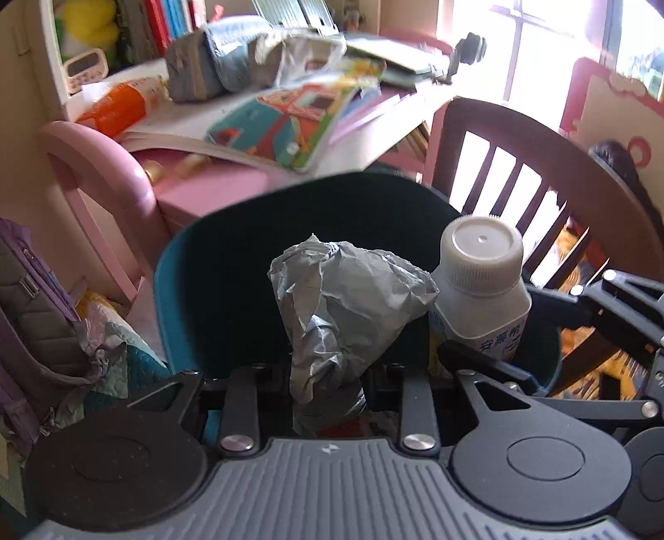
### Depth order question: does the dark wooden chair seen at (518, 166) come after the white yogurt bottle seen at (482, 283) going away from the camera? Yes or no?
yes

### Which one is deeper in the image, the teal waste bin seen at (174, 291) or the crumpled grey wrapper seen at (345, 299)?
the teal waste bin

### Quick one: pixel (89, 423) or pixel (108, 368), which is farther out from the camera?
Pixel (108, 368) is further away.

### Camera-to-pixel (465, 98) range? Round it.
That's 16 inches.

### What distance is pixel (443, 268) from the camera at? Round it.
Pixel (443, 268) sits about 5 inches away.

